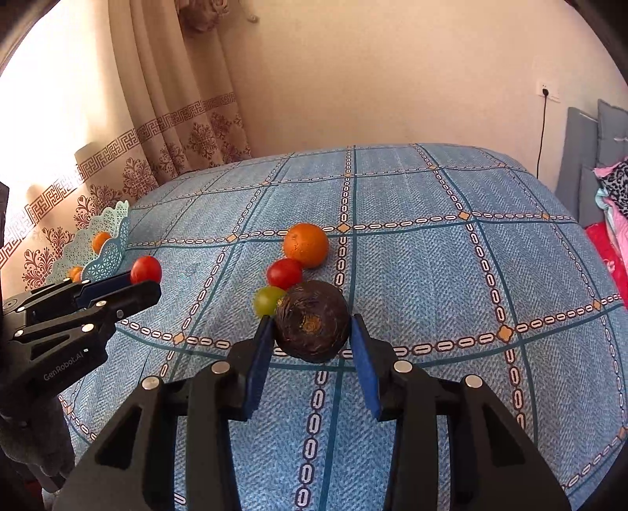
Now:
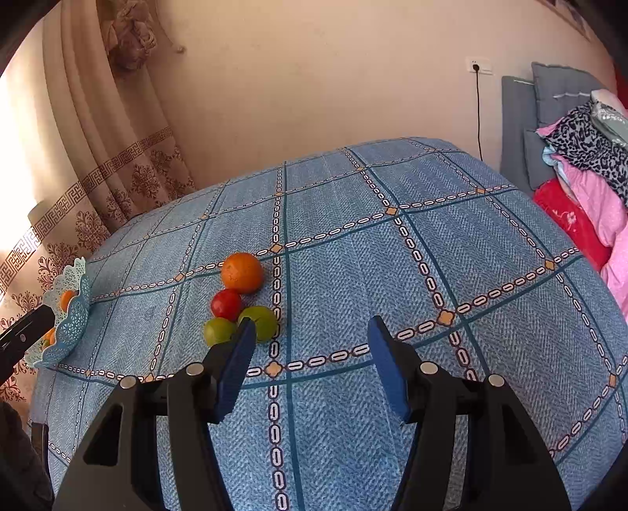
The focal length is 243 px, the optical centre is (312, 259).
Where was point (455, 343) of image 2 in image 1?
[510, 360]
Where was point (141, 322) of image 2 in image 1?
[181, 277]
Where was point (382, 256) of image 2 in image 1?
[452, 258]
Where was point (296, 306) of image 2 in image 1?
[359, 291]
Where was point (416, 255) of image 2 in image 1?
[484, 265]
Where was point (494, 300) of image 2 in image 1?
[548, 327]
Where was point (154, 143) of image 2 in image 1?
[216, 105]
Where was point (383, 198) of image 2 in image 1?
[456, 201]
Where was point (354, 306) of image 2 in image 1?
[420, 303]
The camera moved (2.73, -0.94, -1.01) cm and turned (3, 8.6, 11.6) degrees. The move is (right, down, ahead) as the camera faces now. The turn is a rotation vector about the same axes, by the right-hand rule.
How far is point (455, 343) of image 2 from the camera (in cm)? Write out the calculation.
In image 1: (510, 360)
Lens distortion: too large to triangulate
Depth by eye ~ 13.2 cm
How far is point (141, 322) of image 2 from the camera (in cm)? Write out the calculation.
In image 1: (181, 277)
Lens distortion: too large to triangulate
Depth by eye ~ 21.9 cm
